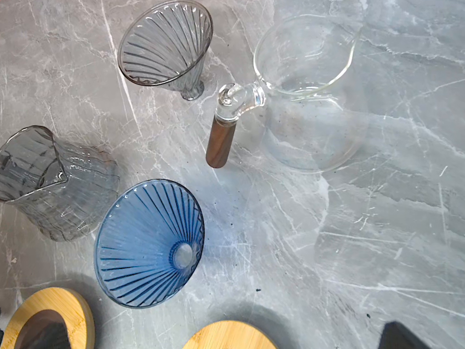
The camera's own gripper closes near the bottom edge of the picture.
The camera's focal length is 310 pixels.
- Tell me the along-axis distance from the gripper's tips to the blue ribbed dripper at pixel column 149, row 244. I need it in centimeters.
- approximately 16.7 cm
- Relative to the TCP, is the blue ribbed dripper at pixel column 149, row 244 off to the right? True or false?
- false
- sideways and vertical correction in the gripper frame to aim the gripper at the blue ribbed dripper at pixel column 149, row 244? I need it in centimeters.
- left by 7.3 cm, down by 10.8 cm
